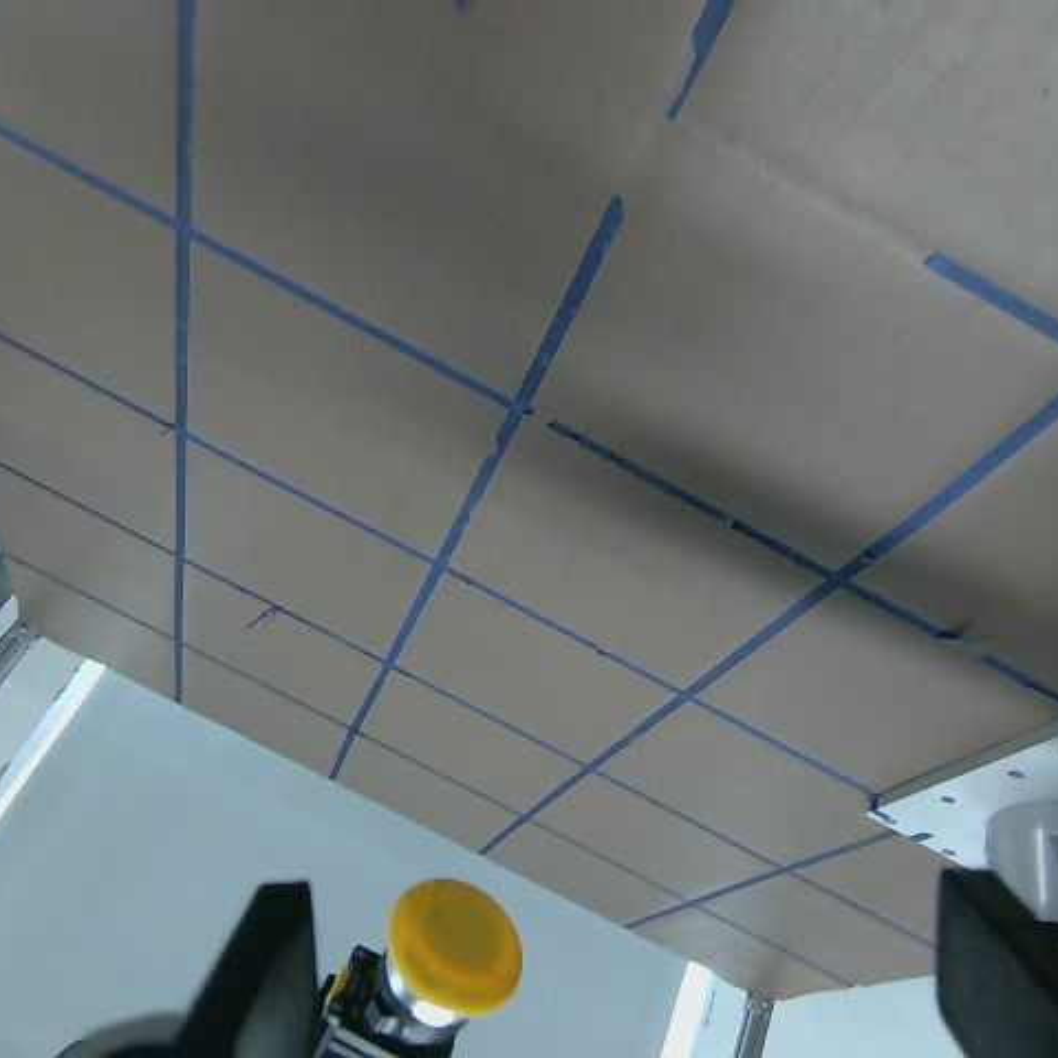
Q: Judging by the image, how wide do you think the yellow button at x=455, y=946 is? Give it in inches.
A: I'd estimate 1.9 inches.
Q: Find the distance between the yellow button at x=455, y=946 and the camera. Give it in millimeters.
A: Depth: 351 millimeters.
